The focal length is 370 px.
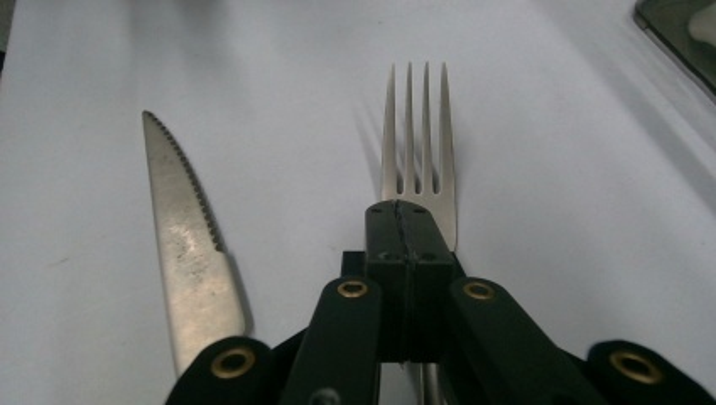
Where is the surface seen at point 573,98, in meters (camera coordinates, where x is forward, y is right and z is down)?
(0.134, 0.079, -0.038)

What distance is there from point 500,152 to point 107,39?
173 millimetres

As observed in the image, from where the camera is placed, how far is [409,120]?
13.1cm

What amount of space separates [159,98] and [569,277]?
6.22 inches

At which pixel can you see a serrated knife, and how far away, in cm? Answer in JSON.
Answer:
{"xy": [186, 245], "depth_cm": 11.4}

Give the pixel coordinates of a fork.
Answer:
(428, 210)

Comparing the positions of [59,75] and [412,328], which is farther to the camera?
[59,75]

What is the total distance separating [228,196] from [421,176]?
64 millimetres

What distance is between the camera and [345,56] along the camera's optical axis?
0.150 metres

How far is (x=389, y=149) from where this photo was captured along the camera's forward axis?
0.127 metres

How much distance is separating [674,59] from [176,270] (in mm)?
192

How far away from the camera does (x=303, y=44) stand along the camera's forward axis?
0.154 metres

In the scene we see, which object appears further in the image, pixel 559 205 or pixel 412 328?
pixel 559 205

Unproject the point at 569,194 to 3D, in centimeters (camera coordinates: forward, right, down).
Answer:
(11.7, 6.8, -0.2)

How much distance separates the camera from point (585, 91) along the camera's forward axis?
13.5 cm

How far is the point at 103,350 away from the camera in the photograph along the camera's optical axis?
10.3cm

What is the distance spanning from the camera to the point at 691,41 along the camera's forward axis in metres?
0.131

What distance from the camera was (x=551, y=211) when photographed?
0.376 ft
